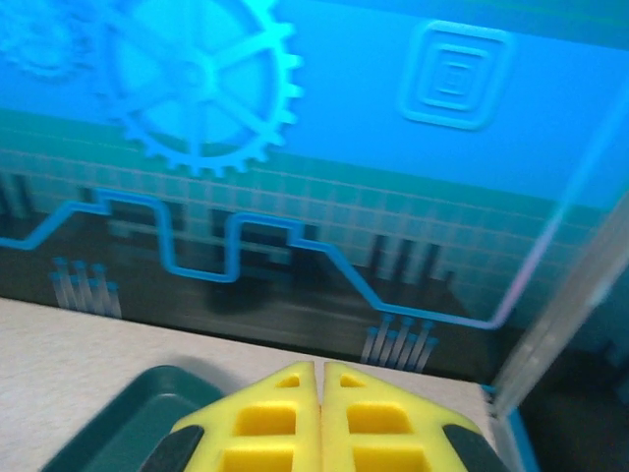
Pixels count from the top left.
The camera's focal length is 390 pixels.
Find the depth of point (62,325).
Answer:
73.5 centimeters
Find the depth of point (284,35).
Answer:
45.8 centimeters
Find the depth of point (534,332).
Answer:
65.7 centimeters
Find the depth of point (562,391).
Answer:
60.8 centimeters
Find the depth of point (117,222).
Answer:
64.1 centimeters
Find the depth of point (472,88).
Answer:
46.5 centimeters
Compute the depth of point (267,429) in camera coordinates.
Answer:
7.3 centimeters
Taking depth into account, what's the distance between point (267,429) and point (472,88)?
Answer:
49.2 centimeters
